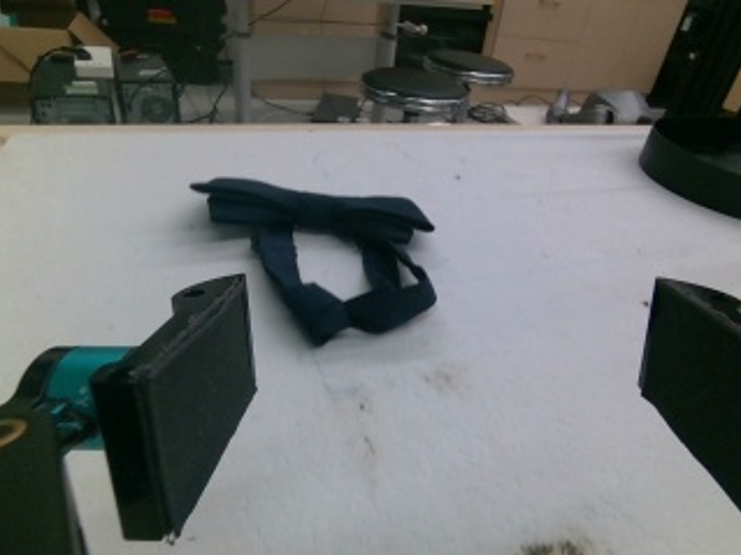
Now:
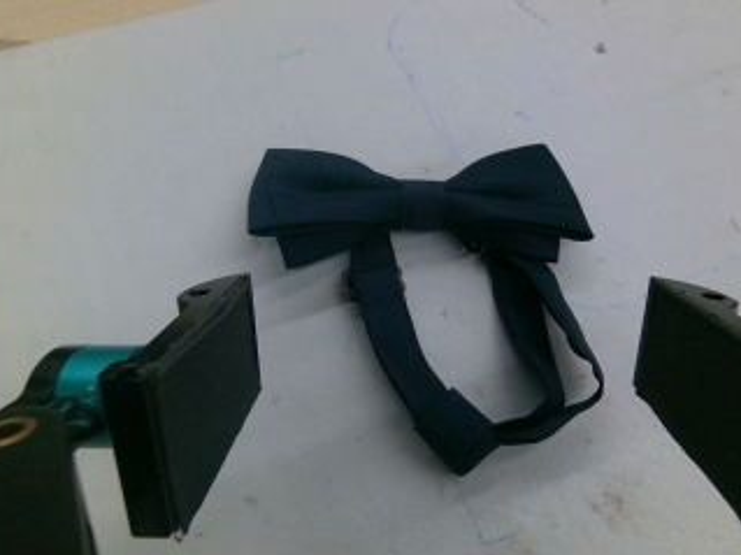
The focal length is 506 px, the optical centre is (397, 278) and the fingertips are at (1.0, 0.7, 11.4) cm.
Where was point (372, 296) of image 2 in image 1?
[271, 246]
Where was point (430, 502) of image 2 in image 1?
[289, 364]
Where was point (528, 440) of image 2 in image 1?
[375, 328]
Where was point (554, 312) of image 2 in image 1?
[402, 259]
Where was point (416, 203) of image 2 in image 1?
[312, 203]
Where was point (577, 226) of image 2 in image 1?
[423, 220]
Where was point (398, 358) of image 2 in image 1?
[283, 274]
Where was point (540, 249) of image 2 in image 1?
[397, 234]
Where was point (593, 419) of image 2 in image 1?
[432, 332]
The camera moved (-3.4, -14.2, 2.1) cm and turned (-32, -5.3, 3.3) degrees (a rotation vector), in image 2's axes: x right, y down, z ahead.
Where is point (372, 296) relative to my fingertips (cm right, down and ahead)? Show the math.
In image 1: (271, 246)
Lens distortion: small
Corrected for the turn = (271, 246) rotated by (32, 5.3, -3.3) degrees = (288, -71)
Disparity in y = -71 - 296 = -367 px
Pixels from centre = -71 - 278 = -349 px
Depth = (focal length · move down - pixels from centre · move ahead) / disparity = (506 · (-14.2) - (-349) · 2.1) / (-367) = (-7185.2 - (-732.9)) / (-367) = -6452.3 / (-367) = 17.6 cm
Right of the camera = (x - centre x) · depth / focal length = (372 - 397) · 17.6 / 506 = -0.9 cm
Down from the camera = (y - centre y) · depth / focal length = (296 - 278) · 17.6 / 506 = 0.6 cm
From the fingertips = (right, down, depth) - fingertips = (-0.9, 0.6, 17.6) - (1.0, 0.7, 11.4) = (-1.9, -0.1, 6.2) cm
Would the fingertips close on that exact spot? no
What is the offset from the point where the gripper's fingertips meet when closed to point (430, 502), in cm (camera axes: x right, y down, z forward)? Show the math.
In image 1: (289, 364)
Lens distortion: small
Corrected for the turn = (289, 364) rotated by (32, 5.3, -3.3) degrees = (330, 76)
Disparity in y = 76 - 502 = -426 px
Pixels from centre = 76 - 278 = -202 px
Depth = (focal length · move down - pixels from centre · move ahead) / disparity = (506 · (-14.2) - (-202) · 2.1) / (-426) = (-7185.2 - (-424.2)) / (-426) = -6761 / (-426) = 15.9 cm
Right of the camera = (x - centre x) · depth / focal length = (430 - 397) · 15.9 / 506 = 1.0 cm
Down from the camera = (y - centre y) · depth / focal length = (502 - 278) · 15.9 / 506 = 7.0 cm
From the fingertips = (right, down, depth) - fingertips = (1.0, 7.0, 15.9) - (1.0, 0.7, 11.4) = (0.0, 6.3, 4.5) cm
Would the fingertips close on that exact spot? no
